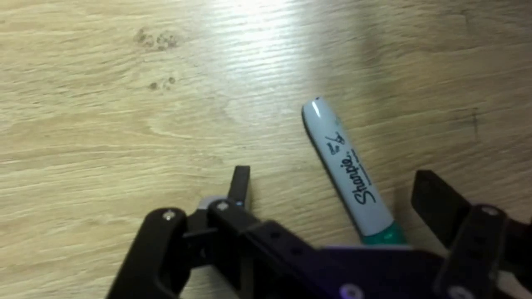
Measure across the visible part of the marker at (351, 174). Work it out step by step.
Physical span ≈ 2.1 cm
Edge pixels: (333, 185), (364, 168)
Span in pixels = sqrt((364 - 333)^2 + (185 - 168)^2) = 35 px
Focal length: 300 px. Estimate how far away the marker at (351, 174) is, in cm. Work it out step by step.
Depth = focal length * physical span / span in pixels = 300 * 2.1 / 35 = 18.0 cm
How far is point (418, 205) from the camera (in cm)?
15.5
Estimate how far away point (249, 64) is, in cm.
19.9
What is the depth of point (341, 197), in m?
0.204
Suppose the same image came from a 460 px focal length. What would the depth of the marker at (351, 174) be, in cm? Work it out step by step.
Depth = focal length * physical span / span in pixels = 460 * 2.1 / 35 = 27.6 cm
